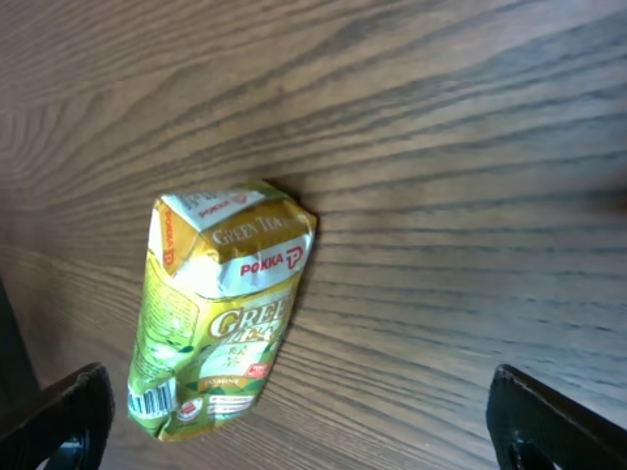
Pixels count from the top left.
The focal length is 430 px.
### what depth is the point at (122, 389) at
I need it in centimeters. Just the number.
35.2

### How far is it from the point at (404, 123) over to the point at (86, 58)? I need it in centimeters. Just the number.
20.9

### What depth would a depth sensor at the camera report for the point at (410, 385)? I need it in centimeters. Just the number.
17.4

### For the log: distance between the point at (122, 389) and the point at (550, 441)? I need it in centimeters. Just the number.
35.7

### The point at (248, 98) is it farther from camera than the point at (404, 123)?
yep

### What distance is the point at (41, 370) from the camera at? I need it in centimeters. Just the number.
47.7

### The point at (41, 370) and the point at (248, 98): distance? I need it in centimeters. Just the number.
46.4

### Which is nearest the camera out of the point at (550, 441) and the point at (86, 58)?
point at (550, 441)

